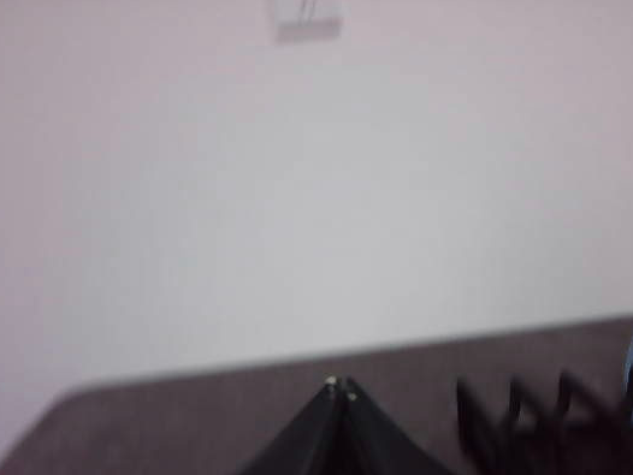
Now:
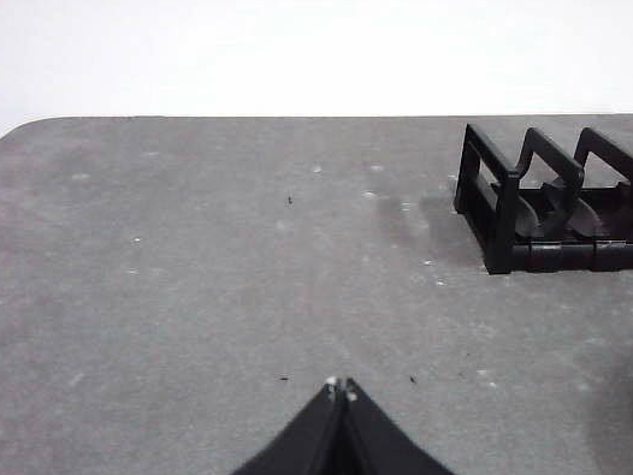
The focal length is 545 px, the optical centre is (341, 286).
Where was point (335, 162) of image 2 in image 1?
hidden
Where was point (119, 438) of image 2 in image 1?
out of view
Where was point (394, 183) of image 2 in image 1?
hidden
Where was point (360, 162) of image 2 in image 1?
hidden
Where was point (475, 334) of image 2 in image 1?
out of view
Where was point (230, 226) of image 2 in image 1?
out of view
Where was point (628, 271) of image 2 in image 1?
out of view
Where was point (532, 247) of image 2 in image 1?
out of view
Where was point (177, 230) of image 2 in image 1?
out of view
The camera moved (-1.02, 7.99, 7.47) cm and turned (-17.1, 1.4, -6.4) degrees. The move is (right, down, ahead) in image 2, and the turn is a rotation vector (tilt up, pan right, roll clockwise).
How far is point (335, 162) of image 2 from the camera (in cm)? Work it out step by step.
Match in image 1: hidden, so can't triangulate
Depth ~ 59.9 cm
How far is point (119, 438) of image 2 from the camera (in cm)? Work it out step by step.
Match in image 1: out of view, so can't triangulate
Depth ~ 27.0 cm
